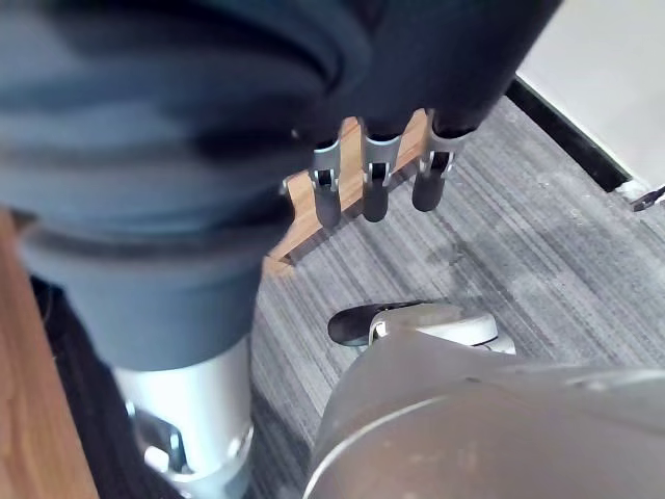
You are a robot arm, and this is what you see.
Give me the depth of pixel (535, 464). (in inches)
3.7 in
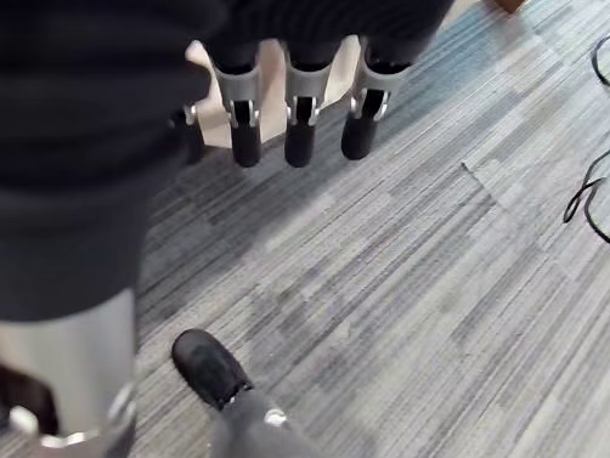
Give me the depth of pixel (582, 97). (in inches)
37.4 in
